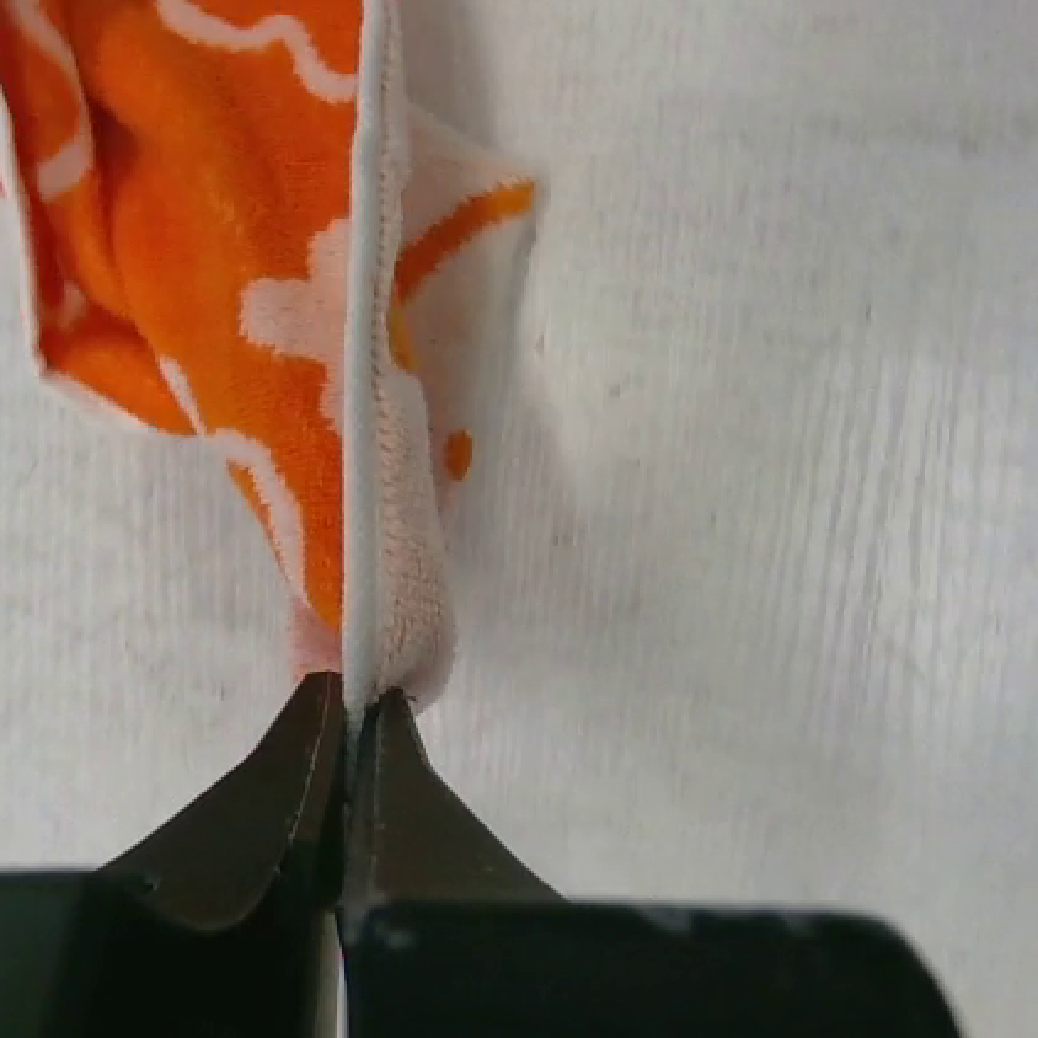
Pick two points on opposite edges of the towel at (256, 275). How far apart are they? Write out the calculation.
Physical span ≈ 11.0 cm
Opposite edges: (90, 398), (452, 130)
Apparent span = √((452 - 90)² + (398 - 130)²) = 450 px
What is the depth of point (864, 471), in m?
0.210
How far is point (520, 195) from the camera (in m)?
0.217
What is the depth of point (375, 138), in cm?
18.7
